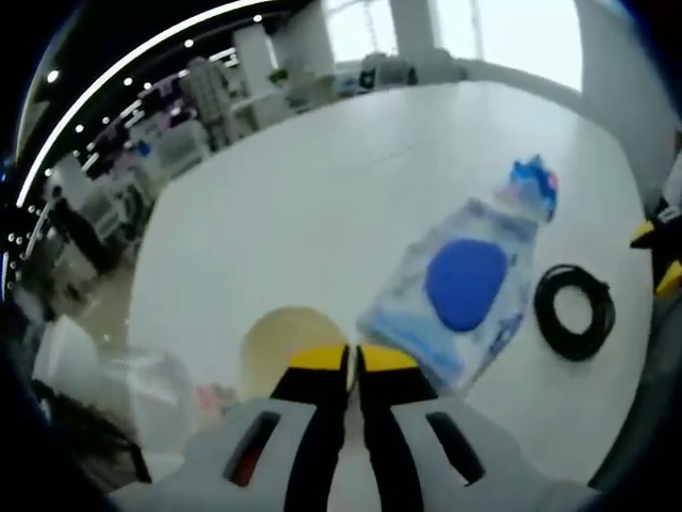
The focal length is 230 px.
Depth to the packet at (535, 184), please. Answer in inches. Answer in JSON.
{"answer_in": 8.6}
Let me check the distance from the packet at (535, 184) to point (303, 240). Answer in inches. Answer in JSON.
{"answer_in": 12.7}
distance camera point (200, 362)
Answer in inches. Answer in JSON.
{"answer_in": 7.3}
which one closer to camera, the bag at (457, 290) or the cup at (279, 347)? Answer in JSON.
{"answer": "cup"}
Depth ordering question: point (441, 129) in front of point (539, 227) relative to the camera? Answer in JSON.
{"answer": false}
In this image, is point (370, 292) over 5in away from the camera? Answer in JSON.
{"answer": true}
